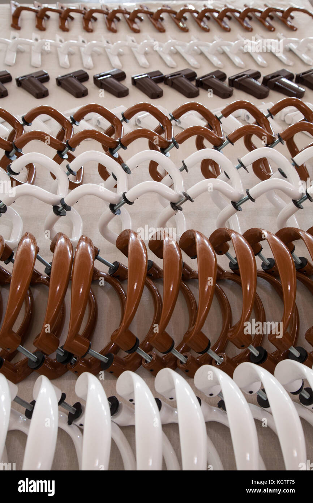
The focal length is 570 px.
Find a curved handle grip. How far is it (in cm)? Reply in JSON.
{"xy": [133, 285], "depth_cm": 59.1}
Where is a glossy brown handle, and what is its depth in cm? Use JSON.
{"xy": [80, 295], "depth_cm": 58.1}
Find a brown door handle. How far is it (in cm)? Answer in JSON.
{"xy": [284, 276], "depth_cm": 60.3}
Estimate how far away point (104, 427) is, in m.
0.488
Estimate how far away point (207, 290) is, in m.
0.590
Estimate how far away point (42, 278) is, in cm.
74.2
